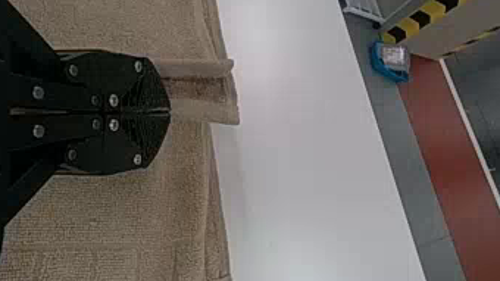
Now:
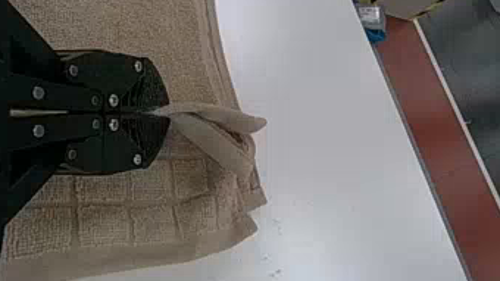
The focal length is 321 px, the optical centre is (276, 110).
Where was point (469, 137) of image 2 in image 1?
[493, 185]
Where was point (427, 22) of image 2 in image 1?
[453, 63]
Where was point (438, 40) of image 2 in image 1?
[465, 80]
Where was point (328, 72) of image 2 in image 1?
[335, 185]
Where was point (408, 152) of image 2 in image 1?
[415, 269]
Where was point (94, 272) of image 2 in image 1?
out of view
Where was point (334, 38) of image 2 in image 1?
[345, 143]
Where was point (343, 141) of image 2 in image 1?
[344, 267]
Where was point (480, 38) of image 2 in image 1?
out of view
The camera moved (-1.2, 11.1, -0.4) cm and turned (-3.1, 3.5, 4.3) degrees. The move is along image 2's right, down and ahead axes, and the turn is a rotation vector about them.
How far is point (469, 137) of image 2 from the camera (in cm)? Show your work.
Match in image 1: (493, 185)
Lens distortion: small
Corrected for the turn = (493, 185) rotated by (3.1, -3.5, -4.3) degrees = (468, 150)
Parallax in y = 150 - 137 = 13 px
Pixels from centre = 150 - 110 = 40 px
Depth = (focal length * move down - pixels from centre * move ahead) / parallax = (321 * 11.1 - 40 * (-0.4)) / 13 = (3563.1 - (-16)) / 13 = 3579.1 / 13 = 275.3 cm
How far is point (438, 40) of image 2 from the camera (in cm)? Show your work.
Match in image 1: (465, 80)
Lens distortion: small
Corrected for the turn = (465, 80) rotated by (3.1, -3.5, -4.3) degrees = (437, 51)
Parallax in y = 51 - 40 = 11 px
Pixels from centre = 51 - 110 = -59 px
Depth = (focal length * move down - pixels from centre * move ahead) / parallax = (321 * 11.1 - (-59) * (-0.4)) / 11 = (3563.1 - 23.6) / 11 = 3539.5 / 11 = 321.8 cm
